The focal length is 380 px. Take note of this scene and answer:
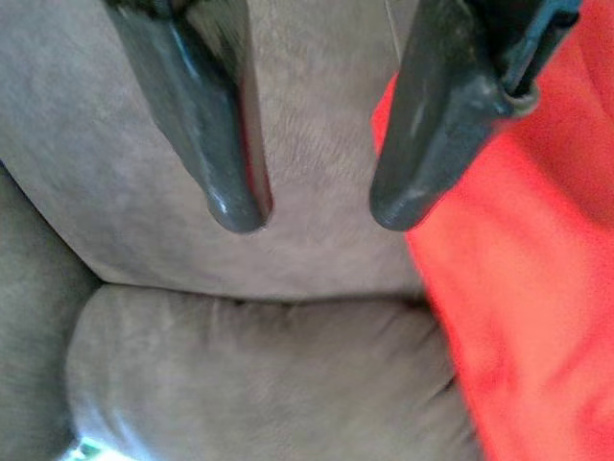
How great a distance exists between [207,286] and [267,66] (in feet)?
0.826

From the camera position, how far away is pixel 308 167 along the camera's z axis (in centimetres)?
27.7

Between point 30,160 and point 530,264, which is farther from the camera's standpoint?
point 30,160

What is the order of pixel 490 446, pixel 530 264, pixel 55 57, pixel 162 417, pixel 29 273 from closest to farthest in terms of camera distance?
pixel 530 264
pixel 490 446
pixel 55 57
pixel 162 417
pixel 29 273

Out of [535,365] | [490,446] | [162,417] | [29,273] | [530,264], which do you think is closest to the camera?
[530,264]

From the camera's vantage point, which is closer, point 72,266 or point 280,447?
point 280,447

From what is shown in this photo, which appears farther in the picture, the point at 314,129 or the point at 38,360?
the point at 38,360

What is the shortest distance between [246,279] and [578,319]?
277 millimetres

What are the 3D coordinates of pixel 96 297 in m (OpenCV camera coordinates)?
(-0.307, 0.098, 0.543)

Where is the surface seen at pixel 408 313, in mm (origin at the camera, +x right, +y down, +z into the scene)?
(80, 69, 311)

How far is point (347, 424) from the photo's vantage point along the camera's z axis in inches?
11.18

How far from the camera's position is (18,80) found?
1.094ft

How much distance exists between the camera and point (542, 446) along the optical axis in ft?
0.687

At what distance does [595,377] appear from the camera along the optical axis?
17.8 centimetres

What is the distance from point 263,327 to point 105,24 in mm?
272

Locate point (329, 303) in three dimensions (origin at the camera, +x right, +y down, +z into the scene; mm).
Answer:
(18, 67, 344)

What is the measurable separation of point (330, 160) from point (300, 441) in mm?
220

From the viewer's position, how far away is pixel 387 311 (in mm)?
316

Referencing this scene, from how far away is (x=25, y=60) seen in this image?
0.314 metres

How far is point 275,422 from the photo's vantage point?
0.314 meters

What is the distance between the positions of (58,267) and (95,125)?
0.963 feet

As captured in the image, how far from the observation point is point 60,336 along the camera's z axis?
526 mm

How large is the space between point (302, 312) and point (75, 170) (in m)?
0.267
